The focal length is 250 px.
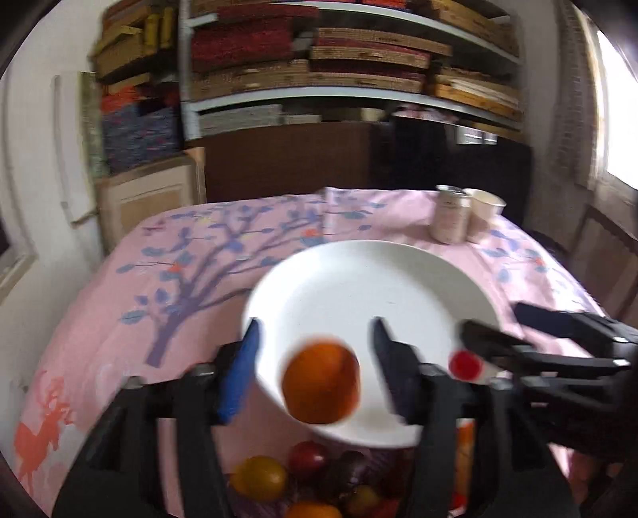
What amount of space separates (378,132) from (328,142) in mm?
237

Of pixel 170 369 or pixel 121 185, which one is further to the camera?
pixel 121 185

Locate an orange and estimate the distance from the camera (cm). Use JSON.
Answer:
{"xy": [321, 383], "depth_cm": 9.4}

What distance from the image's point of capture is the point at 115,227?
0.98 meters

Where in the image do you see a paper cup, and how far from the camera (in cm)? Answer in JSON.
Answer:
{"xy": [485, 211], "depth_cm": 33.8}

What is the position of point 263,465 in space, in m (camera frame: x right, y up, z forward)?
(-0.033, -0.130, 0.114)

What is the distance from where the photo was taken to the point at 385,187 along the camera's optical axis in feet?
3.60

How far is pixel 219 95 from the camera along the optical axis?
0.84m

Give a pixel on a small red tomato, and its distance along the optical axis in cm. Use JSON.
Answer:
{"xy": [465, 365], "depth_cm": 14.4}

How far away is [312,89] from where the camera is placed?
0.89 meters

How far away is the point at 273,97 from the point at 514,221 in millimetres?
1493

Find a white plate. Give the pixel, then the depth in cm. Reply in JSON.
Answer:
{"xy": [371, 287], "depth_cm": 29.0}

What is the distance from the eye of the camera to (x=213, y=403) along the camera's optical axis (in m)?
0.07

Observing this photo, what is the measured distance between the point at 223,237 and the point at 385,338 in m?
0.37

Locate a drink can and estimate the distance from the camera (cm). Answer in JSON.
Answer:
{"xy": [451, 215], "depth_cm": 35.1}

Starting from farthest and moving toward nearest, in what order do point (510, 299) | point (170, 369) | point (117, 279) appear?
point (117, 279) → point (510, 299) → point (170, 369)

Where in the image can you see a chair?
(602, 255)

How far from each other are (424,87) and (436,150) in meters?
0.36

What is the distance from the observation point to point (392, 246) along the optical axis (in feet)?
1.04

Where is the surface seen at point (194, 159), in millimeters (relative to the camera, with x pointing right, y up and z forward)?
(-547, 463, 941)

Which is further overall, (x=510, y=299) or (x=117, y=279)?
(x=117, y=279)

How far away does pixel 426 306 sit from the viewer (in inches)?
10.24

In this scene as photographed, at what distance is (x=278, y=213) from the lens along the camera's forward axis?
47.2 centimetres
